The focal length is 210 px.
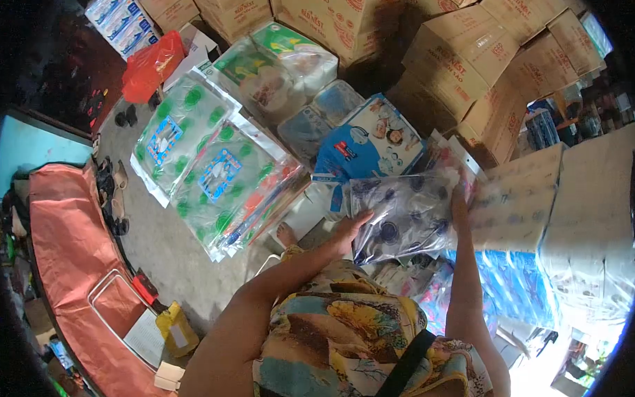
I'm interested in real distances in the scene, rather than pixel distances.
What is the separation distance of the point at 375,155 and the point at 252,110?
53.4cm

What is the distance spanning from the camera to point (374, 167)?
541 millimetres

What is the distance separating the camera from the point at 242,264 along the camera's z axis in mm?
1224

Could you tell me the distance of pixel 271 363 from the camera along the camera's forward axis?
0.148 m

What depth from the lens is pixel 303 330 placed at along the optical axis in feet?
0.634

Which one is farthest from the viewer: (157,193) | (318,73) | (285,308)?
(318,73)

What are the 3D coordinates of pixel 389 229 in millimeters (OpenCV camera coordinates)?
(174, 75, 496)

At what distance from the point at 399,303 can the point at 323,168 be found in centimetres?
40.2

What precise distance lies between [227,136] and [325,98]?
495mm

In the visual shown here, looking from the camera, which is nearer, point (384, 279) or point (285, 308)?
point (285, 308)

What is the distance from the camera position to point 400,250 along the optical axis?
0.498 metres

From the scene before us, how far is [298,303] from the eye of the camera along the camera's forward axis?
0.839 feet

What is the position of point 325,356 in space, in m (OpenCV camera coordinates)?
(0.006, 0.147, 0.158)

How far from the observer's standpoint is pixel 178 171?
46.2 centimetres

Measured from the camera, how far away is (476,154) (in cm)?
68.7

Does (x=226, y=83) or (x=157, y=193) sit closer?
(x=157, y=193)

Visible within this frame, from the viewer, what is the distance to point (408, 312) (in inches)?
9.20

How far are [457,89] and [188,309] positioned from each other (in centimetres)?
194.6

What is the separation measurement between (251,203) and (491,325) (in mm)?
908

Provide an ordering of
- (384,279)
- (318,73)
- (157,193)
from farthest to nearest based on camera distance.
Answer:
1. (384,279)
2. (318,73)
3. (157,193)

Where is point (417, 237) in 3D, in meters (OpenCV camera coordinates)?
(0.257, 0.101, 0.500)

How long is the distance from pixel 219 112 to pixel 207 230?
29.0 cm
